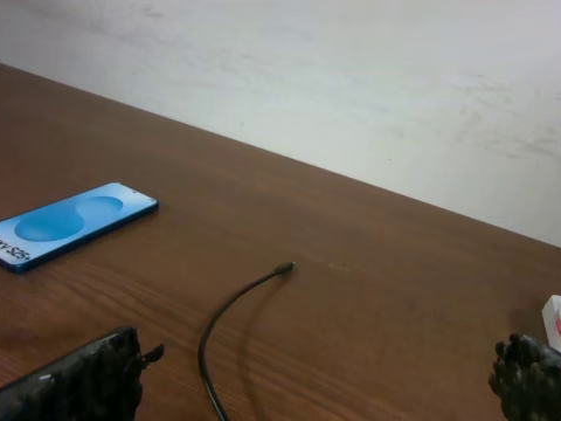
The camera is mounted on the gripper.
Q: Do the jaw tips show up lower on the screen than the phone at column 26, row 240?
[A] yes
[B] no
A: [A] yes
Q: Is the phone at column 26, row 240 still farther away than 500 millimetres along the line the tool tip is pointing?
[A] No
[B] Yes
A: [A] No
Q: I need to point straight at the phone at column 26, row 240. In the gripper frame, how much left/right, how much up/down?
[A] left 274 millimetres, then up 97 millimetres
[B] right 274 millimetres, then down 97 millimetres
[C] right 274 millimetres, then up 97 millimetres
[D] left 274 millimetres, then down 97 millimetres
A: [D] left 274 millimetres, then down 97 millimetres
